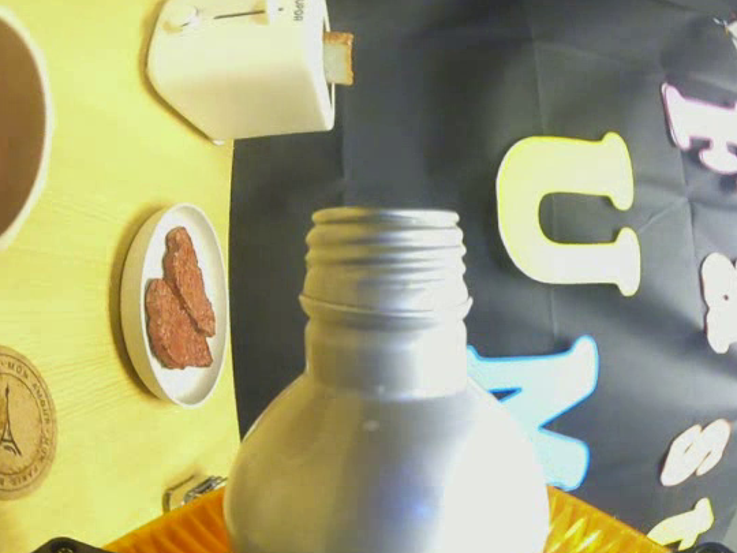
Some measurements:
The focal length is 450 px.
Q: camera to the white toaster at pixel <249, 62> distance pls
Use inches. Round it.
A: ~14 in.
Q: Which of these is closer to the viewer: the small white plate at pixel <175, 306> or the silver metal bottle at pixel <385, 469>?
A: The silver metal bottle.
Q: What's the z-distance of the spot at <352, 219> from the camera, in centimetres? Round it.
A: ~8 cm.
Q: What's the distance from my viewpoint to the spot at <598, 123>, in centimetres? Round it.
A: ~76 cm.
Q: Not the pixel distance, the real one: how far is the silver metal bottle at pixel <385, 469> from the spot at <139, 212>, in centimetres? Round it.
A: ~41 cm.
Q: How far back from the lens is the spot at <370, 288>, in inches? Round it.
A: ~3 in.
